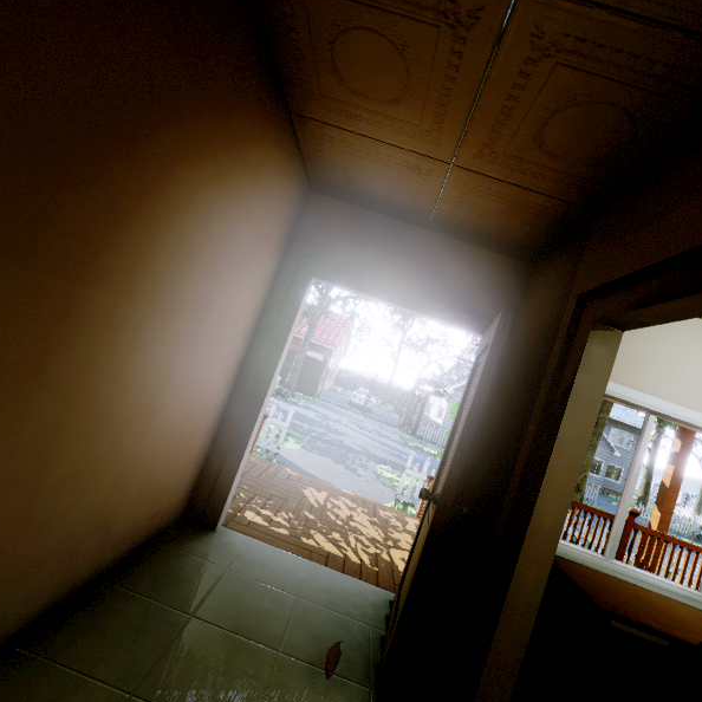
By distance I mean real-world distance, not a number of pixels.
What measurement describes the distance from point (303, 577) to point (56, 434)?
2030 mm

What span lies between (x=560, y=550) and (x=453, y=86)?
3091mm

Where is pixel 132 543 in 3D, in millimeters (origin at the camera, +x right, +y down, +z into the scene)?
(-1266, 1115, 2247)

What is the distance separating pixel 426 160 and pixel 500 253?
45.4 inches

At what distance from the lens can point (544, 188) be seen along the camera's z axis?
2053 millimetres

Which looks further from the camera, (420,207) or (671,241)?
(420,207)

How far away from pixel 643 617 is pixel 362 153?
120 inches

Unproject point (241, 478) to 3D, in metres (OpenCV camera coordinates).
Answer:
(-1.19, 1.39, 4.19)

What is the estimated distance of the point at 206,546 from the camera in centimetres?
269

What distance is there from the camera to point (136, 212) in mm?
1348

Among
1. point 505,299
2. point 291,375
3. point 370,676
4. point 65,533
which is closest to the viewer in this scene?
point 65,533

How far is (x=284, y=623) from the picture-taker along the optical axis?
7.26 feet

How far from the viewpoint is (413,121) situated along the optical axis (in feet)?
6.28

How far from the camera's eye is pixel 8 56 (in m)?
0.83

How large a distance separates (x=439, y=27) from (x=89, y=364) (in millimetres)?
1790

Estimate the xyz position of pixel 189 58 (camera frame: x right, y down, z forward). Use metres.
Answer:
(-0.57, -1.03, 1.33)

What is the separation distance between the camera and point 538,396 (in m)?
2.02

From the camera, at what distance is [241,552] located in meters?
2.77

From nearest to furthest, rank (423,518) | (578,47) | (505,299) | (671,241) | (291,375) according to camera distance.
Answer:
(578,47), (671,241), (423,518), (505,299), (291,375)

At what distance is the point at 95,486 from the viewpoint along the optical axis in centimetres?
169

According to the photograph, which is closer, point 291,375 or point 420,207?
point 420,207

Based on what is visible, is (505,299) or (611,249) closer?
(611,249)

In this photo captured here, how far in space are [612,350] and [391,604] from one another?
91.1 inches
